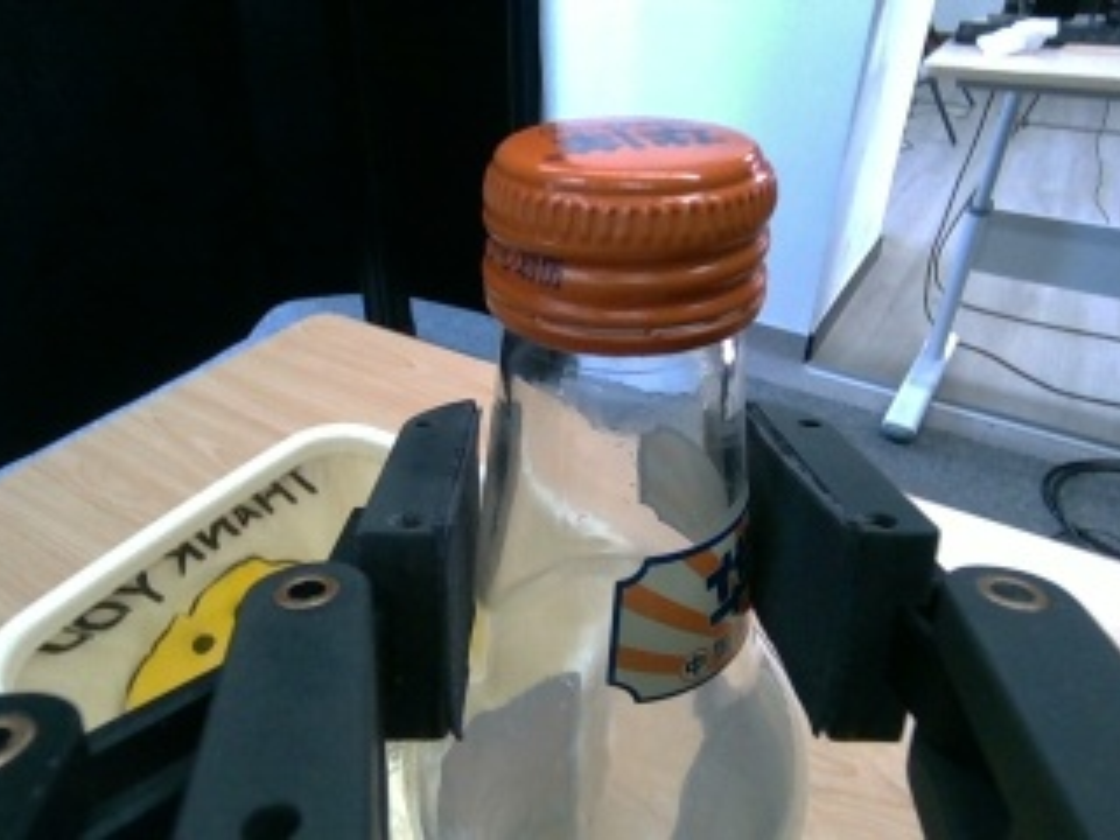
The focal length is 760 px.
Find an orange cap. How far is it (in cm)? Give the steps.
Position in the image: (631, 201)
Endpoints: (491, 236), (764, 236)
Apparent size = 764 - 491 = 273 px
Actual size ≈ 2.6 cm
Distance = focal length × actual size / apparent size = 760 × 2.6 / 273 = 7.2 cm
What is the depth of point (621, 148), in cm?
7.5
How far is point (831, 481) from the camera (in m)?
0.080
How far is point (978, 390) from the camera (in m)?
1.735
